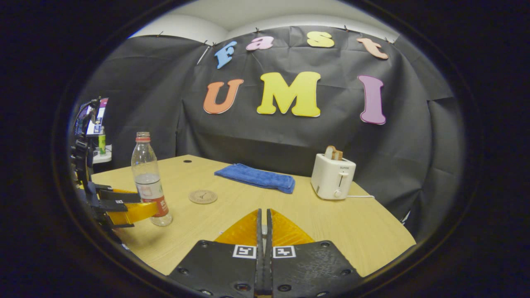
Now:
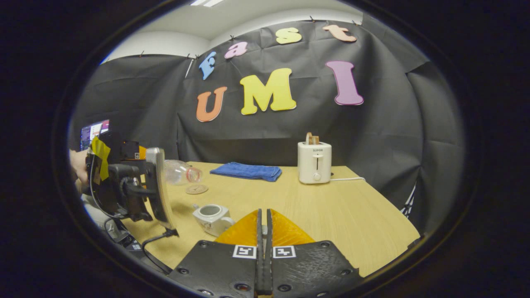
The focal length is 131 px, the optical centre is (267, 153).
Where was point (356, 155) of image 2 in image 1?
[366, 173]
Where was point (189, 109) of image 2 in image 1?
[195, 98]
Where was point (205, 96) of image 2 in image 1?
[217, 86]
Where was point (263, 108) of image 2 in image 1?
[283, 110]
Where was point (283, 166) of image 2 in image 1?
[296, 175]
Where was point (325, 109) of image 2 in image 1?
[348, 123]
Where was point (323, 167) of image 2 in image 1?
[345, 184]
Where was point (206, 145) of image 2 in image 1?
[209, 139]
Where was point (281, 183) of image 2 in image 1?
[298, 196]
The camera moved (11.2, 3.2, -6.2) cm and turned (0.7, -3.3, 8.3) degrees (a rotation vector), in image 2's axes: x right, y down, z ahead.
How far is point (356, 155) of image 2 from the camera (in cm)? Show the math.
Match in image 1: (366, 173)
Lens distortion: too large to triangulate
Depth by eye ~ 57.6 cm
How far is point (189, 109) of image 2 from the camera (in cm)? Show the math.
Match in image 1: (195, 98)
Lens distortion: too large to triangulate
Depth by eye ~ 102.2 cm
